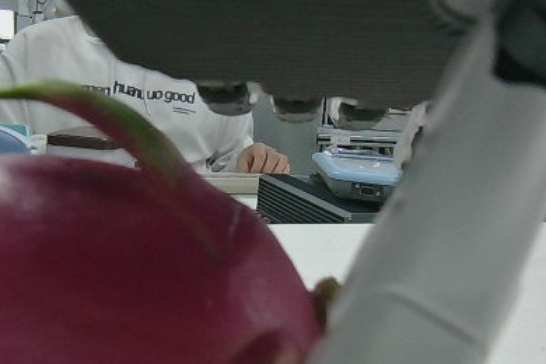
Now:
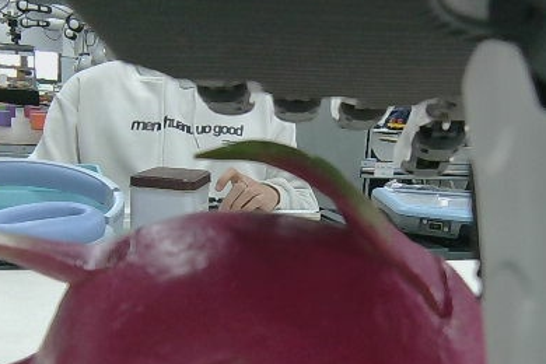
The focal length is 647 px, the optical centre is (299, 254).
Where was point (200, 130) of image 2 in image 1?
[151, 95]
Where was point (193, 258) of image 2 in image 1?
out of view
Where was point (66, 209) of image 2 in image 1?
out of view
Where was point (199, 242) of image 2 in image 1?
out of view
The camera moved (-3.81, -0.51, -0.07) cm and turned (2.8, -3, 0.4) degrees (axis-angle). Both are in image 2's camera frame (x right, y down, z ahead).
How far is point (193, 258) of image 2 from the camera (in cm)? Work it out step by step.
Same point in image 1: out of view, so can't triangulate
Depth ≈ 13.1 cm
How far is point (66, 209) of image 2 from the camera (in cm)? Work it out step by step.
Same point in image 1: out of view, so can't triangulate
Depth ≈ 50.5 cm
